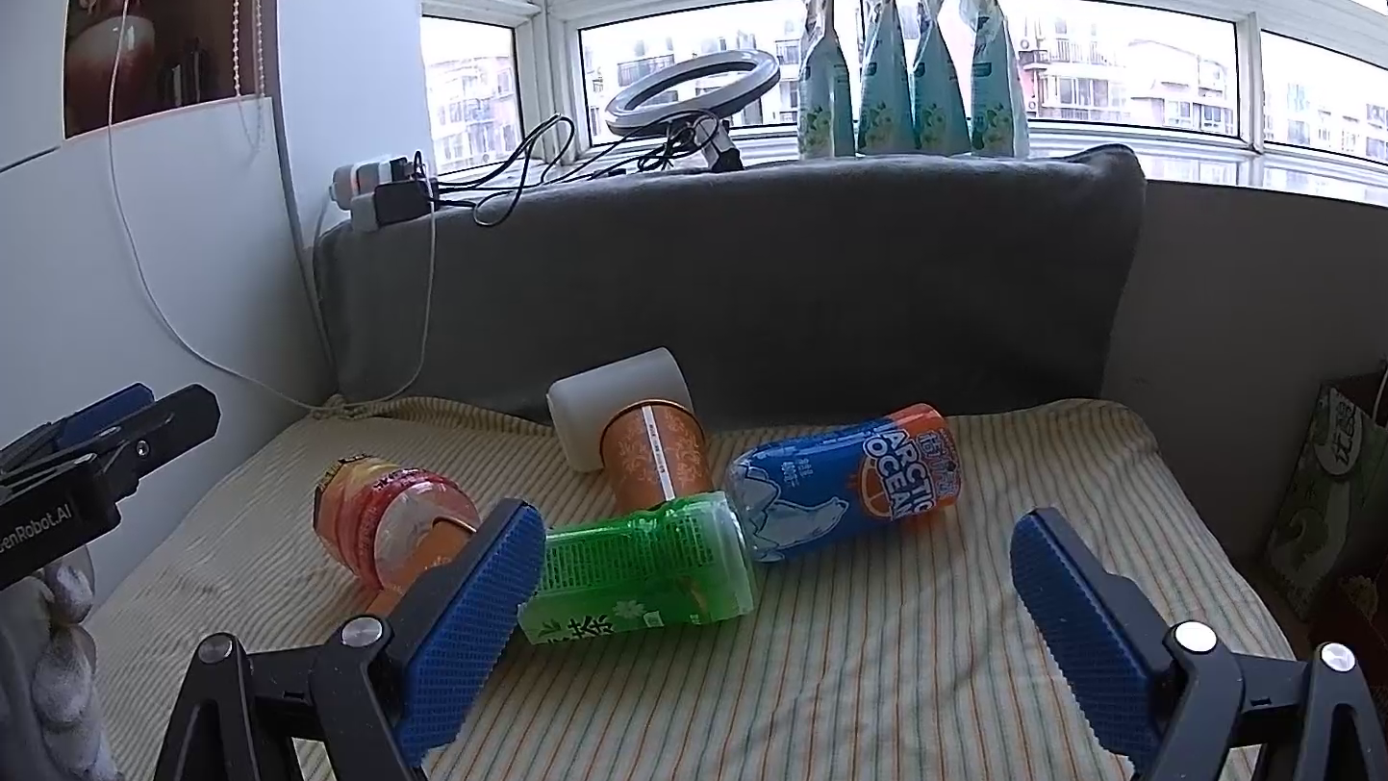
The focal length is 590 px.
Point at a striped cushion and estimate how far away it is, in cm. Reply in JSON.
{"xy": [852, 780], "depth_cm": 18.8}
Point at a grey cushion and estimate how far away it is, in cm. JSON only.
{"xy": [873, 286], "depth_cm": 46.1}
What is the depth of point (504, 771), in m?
0.190
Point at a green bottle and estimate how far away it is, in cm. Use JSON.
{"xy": [675, 563], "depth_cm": 25.5}
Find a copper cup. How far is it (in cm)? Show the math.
Pixel: (654, 441)
Endpoints: (604, 466), (703, 438)
Size in the image = sqrt((703 - 604)**2 + (466 - 438)**2) = 103 px
True size ~ 6.4 cm
Distance = focal length * true size / size in the image = 590 * 6.4 / 103 = 36.7 cm
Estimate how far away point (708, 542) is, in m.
0.260
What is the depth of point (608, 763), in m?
0.200
